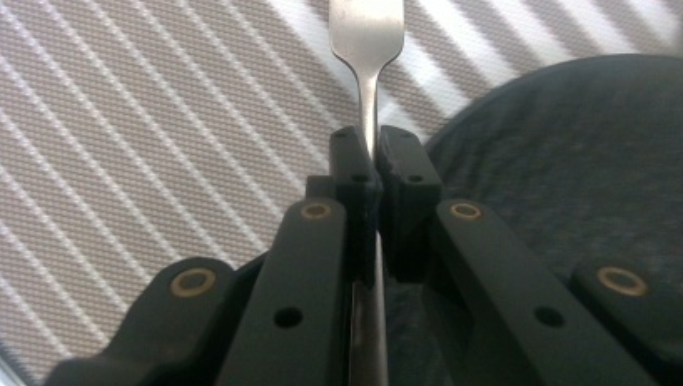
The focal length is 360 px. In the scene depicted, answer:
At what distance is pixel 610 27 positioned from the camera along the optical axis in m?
0.145

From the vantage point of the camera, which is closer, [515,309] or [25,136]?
[515,309]

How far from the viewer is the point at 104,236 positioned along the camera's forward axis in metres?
0.129

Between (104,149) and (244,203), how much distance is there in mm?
54

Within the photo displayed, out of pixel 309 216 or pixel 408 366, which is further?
pixel 408 366

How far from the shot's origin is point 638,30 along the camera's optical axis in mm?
146

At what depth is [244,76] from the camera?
5.33 inches

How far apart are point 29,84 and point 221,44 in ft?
0.228

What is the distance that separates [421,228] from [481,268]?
24mm

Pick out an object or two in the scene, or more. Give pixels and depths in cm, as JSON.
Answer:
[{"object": "striped placemat", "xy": [144, 117], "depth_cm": 13.2}, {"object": "silver fork", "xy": [368, 42], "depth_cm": 12.2}, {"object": "plate", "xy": [578, 159], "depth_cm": 12.8}]

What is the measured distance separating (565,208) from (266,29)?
129 mm

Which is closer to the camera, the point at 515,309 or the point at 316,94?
the point at 515,309

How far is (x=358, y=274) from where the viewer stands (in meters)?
0.092

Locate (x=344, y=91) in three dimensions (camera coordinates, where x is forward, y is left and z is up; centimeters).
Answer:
(13.7, -0.1, 3.9)

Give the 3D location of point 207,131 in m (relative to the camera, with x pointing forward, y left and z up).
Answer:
(0.133, 0.049, 0.023)

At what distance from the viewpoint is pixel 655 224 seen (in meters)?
0.133

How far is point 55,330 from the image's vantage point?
0.415 ft

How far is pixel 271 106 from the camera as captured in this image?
135 mm
